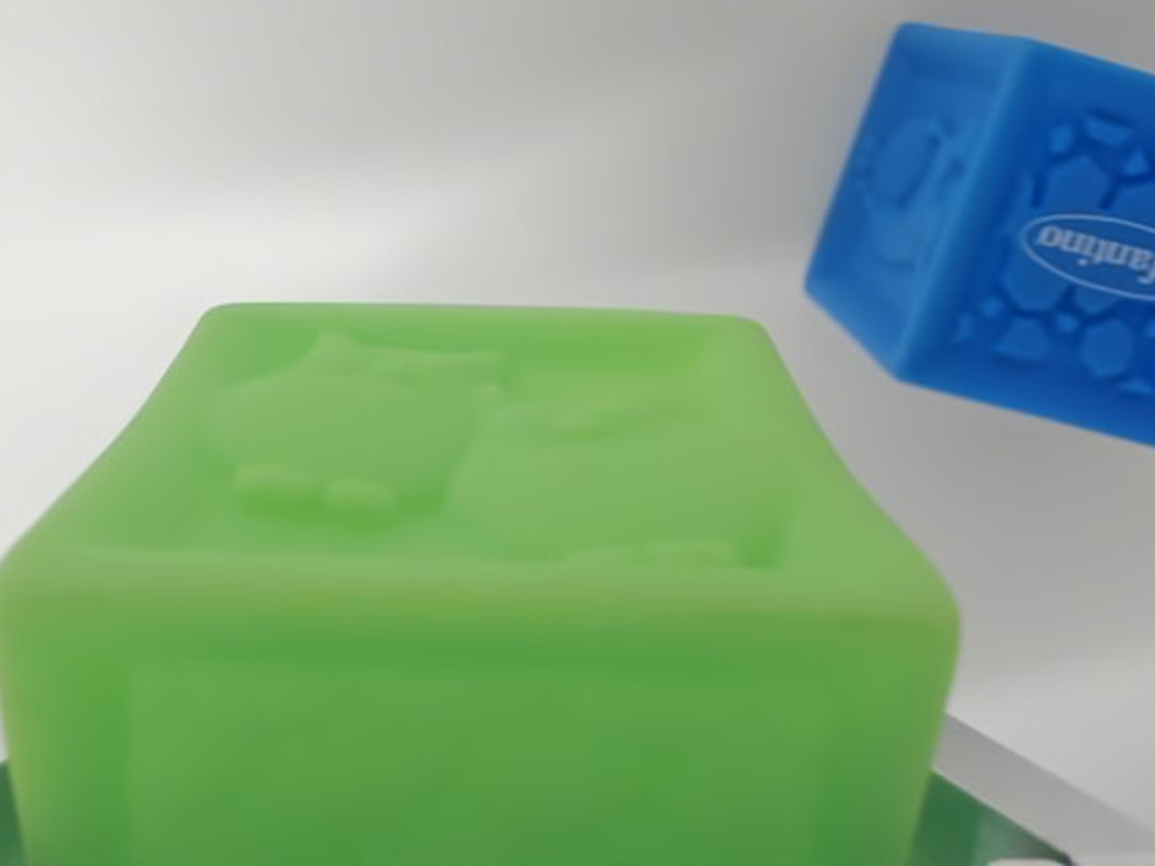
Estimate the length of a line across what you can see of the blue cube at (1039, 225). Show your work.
True size ≈ 5.2 cm
Edges: (994, 400), (1084, 55)
Size in pixels = √((1084 - 994)² + (400 - 55)²) = 357 px
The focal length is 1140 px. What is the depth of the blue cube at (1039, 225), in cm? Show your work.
Distance = focal length × true size / size in pixels = 1140 × 5.2 / 357 = 16.6 cm
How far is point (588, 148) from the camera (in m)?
0.217
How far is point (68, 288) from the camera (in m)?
0.226
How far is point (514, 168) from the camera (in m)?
0.219
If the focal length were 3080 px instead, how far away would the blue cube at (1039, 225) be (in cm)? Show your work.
Distance = focal length × true size / size in pixels = 3080 × 5.2 / 357 = 44.9 cm
